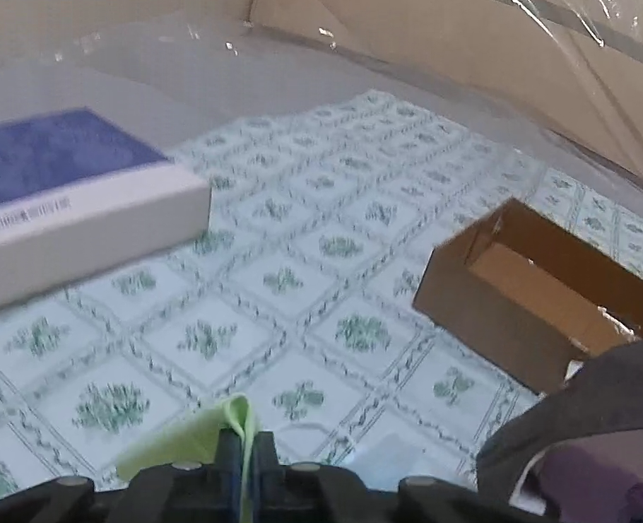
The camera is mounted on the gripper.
point 50,289 distance from viewpoint (inches): 16
camera depth of point 388,214 (inches): 25
range to point 58,138 (inches): 20
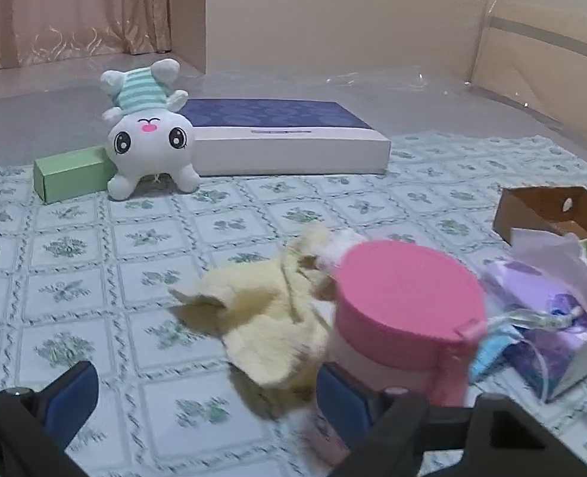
point 411,237 distance from viewpoint (inches): 23
camera depth of point 573,399 (inches): 13
range to point 520,72 (inches): 64
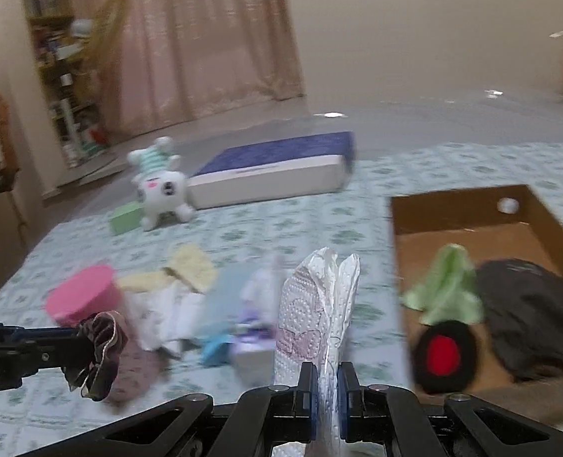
point 526,281 distance from viewpoint (inches): 13
camera depth of point 385,215 (inches): 24
range to point 12,256 (inches): 62
